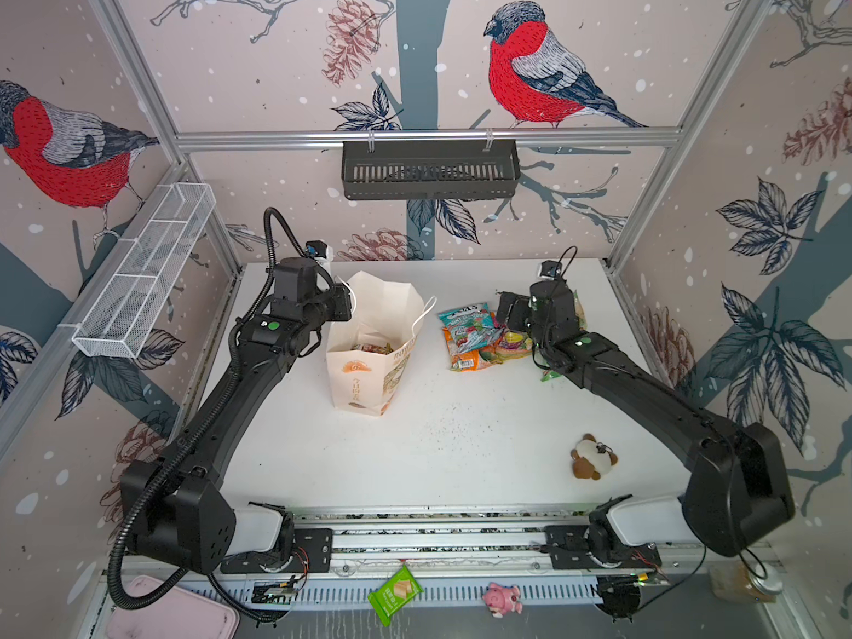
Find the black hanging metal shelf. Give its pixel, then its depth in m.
(378, 169), 0.958 m
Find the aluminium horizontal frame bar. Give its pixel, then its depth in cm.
(470, 134), 94.4 cm
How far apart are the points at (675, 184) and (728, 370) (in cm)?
47.7
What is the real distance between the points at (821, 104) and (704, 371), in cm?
53.7
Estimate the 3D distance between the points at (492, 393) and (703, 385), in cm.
47.0
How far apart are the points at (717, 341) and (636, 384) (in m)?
0.480
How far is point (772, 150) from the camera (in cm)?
69.9
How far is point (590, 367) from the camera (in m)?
0.579
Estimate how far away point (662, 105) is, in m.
0.907
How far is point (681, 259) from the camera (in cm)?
94.2
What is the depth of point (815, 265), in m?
0.680
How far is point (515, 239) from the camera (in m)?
1.213
